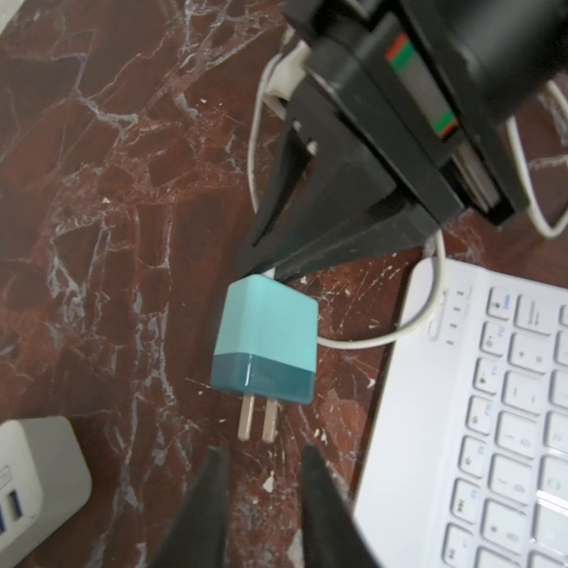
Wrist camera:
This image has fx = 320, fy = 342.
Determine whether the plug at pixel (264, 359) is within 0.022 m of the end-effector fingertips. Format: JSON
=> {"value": false}
